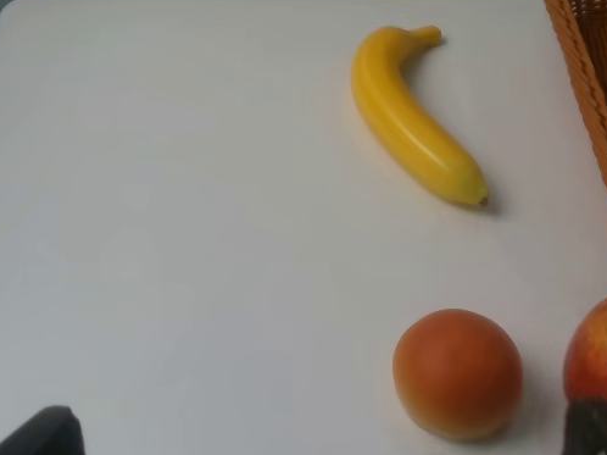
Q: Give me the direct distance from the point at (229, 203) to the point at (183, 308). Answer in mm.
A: That's roughly 84 mm.
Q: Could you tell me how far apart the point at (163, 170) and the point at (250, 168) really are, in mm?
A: I'd say 59 mm.
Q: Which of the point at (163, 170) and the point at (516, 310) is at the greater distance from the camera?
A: The point at (163, 170) lies farther out.
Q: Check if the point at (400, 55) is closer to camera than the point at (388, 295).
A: No
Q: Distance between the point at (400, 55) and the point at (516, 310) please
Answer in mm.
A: Around 216 mm, point to point.
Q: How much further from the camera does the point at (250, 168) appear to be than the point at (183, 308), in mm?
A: It's 70 mm deeper.
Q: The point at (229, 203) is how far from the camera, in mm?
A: Depth: 486 mm.
